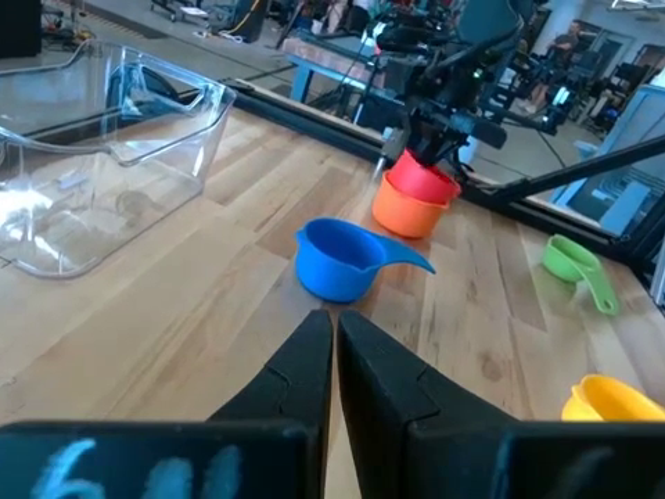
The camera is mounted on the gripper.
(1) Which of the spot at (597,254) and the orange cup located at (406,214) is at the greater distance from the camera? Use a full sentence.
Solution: Measured from the camera, the farther of the spot at (597,254) and the orange cup located at (406,214) is the spot at (597,254).
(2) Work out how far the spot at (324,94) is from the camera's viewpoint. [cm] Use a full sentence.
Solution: From where the picture was taken, the spot at (324,94) is about 203.0 cm away.
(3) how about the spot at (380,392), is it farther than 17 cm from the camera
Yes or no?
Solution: no
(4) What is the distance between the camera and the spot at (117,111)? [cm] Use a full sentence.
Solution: The image puts the spot at (117,111) at a depth of 51.1 cm.
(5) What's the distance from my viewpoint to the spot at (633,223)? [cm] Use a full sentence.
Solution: In this image, the depth of the spot at (633,223) is roughly 72.3 cm.
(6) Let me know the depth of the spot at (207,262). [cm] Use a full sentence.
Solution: Measured from the camera, the spot at (207,262) is 38.1 cm away.
